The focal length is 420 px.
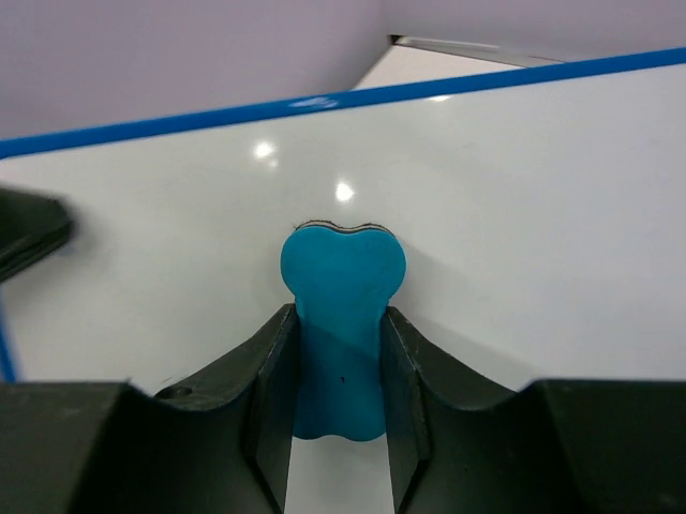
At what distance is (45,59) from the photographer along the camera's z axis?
0.43 meters

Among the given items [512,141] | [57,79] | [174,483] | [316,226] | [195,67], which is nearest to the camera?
[174,483]

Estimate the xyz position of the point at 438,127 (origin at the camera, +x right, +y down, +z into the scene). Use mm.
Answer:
(34, -45, 147)

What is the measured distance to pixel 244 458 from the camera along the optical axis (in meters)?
0.06

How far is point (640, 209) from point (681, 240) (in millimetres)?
19

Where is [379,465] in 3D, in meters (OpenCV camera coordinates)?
(0.015, 0.078, 0.157)

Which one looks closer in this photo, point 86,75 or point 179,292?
point 179,292

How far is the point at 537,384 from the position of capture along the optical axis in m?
0.04

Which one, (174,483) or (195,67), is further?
(195,67)

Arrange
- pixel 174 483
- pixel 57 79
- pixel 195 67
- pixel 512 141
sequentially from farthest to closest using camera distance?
1. pixel 195 67
2. pixel 57 79
3. pixel 512 141
4. pixel 174 483

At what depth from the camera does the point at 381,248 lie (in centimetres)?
12.6

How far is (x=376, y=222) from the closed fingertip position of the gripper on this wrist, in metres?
0.03

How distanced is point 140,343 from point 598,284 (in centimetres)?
16.2

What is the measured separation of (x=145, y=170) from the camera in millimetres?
136

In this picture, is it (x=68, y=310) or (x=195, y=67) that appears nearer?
(x=68, y=310)

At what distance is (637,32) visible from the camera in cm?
51.0

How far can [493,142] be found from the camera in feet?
0.48

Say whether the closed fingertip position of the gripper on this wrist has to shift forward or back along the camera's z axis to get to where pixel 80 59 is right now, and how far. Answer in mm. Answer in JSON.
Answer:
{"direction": "forward", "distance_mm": 307}

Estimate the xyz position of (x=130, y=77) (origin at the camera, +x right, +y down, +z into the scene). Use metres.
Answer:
(-0.253, -0.214, 0.502)

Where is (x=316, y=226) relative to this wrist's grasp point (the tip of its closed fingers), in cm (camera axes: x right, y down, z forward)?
(-0.4, -2.7, -2.3)

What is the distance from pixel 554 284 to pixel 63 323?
0.17 meters

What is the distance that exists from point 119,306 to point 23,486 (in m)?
0.12

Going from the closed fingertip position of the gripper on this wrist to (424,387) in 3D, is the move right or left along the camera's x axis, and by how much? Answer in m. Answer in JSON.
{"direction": "right", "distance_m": 0.018}

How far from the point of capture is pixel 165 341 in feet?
0.47

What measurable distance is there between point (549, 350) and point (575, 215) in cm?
4.9

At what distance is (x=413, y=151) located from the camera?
0.485ft

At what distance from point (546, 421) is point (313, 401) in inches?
4.13
